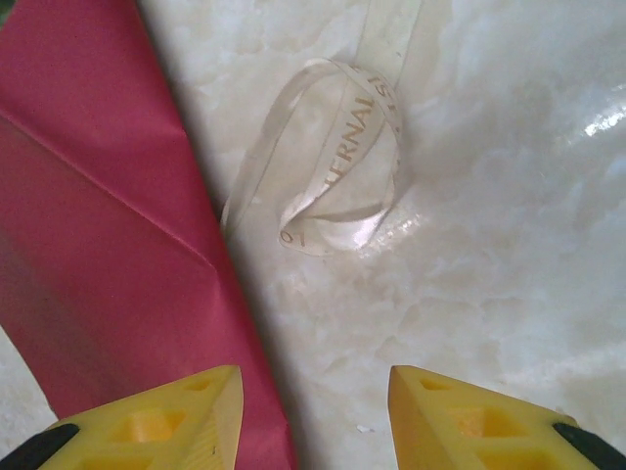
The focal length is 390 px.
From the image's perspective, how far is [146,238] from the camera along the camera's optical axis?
237 millimetres

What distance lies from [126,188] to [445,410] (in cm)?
21.7

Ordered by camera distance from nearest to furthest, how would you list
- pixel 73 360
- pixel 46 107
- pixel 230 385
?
1. pixel 230 385
2. pixel 46 107
3. pixel 73 360

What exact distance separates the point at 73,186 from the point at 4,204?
0.077 m

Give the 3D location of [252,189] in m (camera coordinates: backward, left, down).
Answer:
(-0.241, 0.038, -0.031)

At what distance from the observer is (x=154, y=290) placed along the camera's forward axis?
0.819ft

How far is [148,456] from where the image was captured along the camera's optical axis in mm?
58

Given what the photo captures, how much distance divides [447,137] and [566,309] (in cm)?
9.9

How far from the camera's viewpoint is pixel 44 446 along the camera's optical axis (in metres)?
0.058

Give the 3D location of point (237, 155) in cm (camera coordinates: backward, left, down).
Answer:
(-24.0, 4.7, -5.2)

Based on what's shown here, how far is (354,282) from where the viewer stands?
0.741 ft

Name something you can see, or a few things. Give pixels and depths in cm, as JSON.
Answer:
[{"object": "paper", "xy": [108, 245], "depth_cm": 24.9}]

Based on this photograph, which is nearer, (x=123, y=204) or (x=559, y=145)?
(x=559, y=145)

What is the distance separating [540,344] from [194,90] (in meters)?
0.243

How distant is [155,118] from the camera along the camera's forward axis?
0.747ft

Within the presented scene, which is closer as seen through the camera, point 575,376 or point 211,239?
point 575,376

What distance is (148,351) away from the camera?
26.6cm

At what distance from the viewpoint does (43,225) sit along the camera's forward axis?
0.261 m
